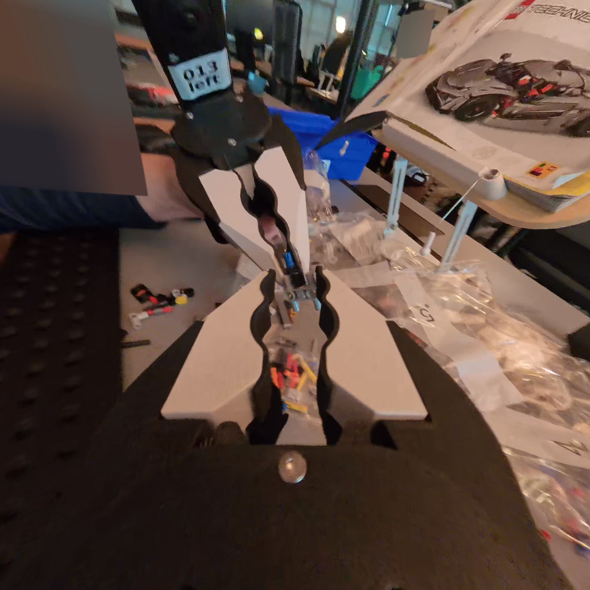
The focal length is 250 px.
How far is the blue pin at [289, 259] from where the picture was taken?

about 15.6 cm

How far is the instruction booklet at [494, 96] from where the picture was taken?

about 27.7 cm

How far is the small grey Technic assembly at [298, 292] from where the picture was taken?

about 15.0 cm

How far is pixel [383, 250] from where the picture was taken?

about 40.4 cm

How far is pixel [415, 70] from where the picture was taken?

about 41.5 cm

How far is the black studded mat at [57, 351] from where the picture was taken?

about 19.5 cm

Is distance camera to pixel [19, 425] smaller than 31 cm?

yes

